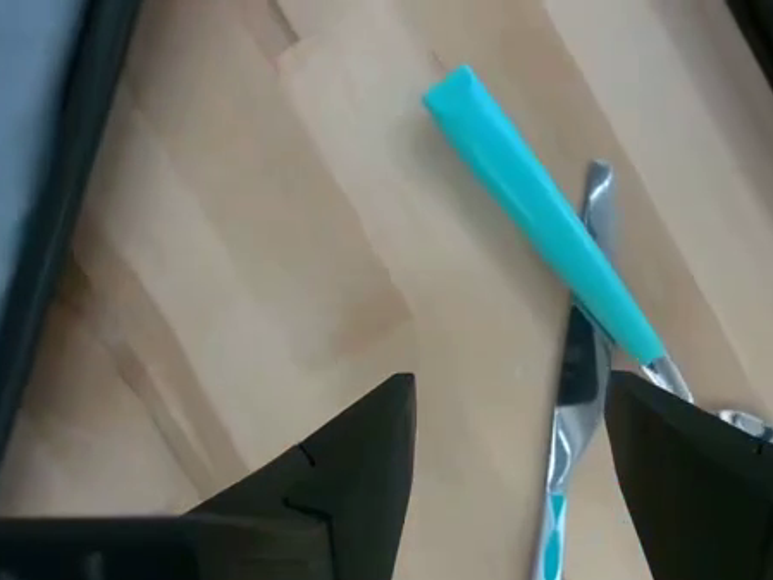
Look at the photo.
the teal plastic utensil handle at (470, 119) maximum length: 0.113 m.
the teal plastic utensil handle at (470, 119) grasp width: 0.016 m.
